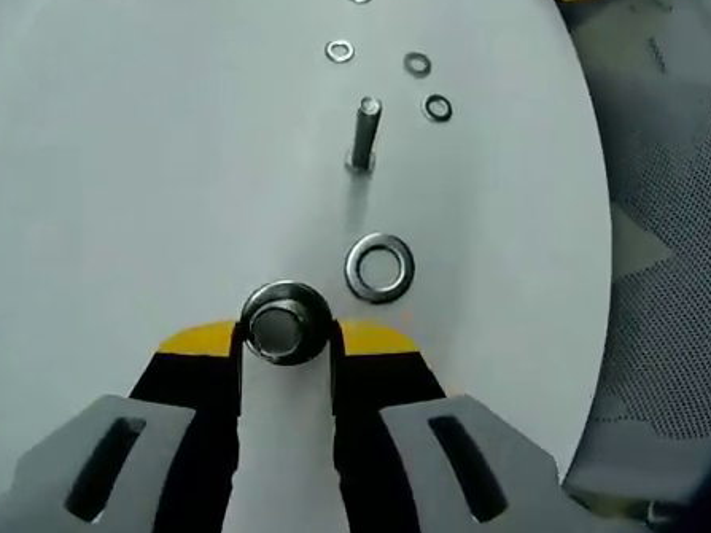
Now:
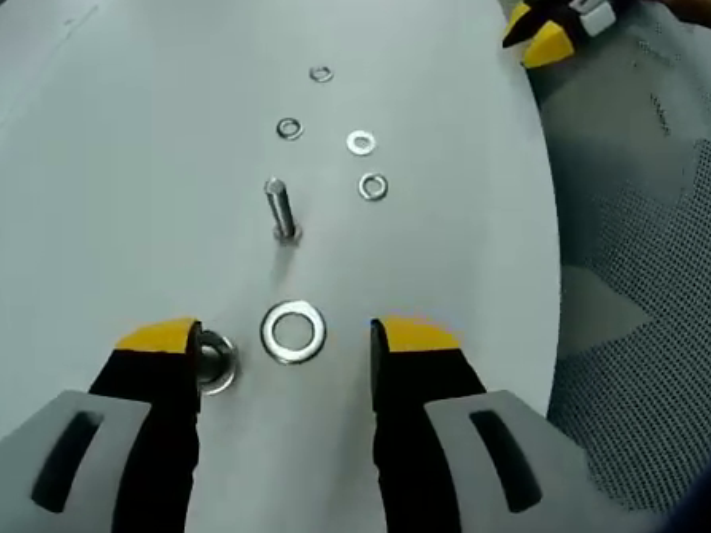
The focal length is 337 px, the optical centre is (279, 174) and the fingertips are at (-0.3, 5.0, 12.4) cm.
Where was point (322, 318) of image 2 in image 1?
[408, 252]
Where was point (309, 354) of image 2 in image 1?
[399, 290]
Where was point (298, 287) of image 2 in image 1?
[377, 220]
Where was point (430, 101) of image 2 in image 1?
[474, 23]
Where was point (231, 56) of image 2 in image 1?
out of view
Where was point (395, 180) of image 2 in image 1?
[457, 100]
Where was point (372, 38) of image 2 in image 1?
out of view
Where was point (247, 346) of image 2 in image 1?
[330, 290]
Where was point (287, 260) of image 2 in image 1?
[362, 191]
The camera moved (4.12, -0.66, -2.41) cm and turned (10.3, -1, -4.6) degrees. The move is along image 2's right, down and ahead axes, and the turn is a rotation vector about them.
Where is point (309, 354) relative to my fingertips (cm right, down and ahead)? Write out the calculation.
In image 1: (399, 290)
Lens distortion: too large to triangulate
Depth by eye ~ 16.7 cm
Right of the camera ~ 1.6 cm
Down from the camera ~ 9.9 cm
From the fingertips = (right, down, depth) - fingertips = (1.6, 9.9, 16.7) - (-0.3, 5.0, 12.4) = (1.9, 4.9, 4.3) cm
Would closing now pinch that exact spot? no
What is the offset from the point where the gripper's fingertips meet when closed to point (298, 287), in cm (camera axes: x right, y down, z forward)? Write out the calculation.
In image 1: (377, 220)
Lens distortion: small
Corrected for the turn = (377, 220) rotated by (-10.3, 1, 4.6) degrees = (381, 293)
Disparity in x = 381 - 298 = 83 px
Pixels from centre = 381 - 279 = 102 px
Depth = (focal length * move right - pixels from centre * move ahead) / disparity = (337 * 4.12 - 102 * (-2.41)) / 83 = (1388.44 - (-245.82)) / 83 = 1634.26 / 83 = 19.7 cm
Right of the camera ~ 1.1 cm
Down from the camera ~ 6.9 cm
From the fingertips = (right, down, depth) - fingertips = (1.1, 6.9, 19.7) - (-0.3, 5.0, 12.4) = (1.4, 1.9, 7.3) cm
Would closing now pinch that exact spot? no
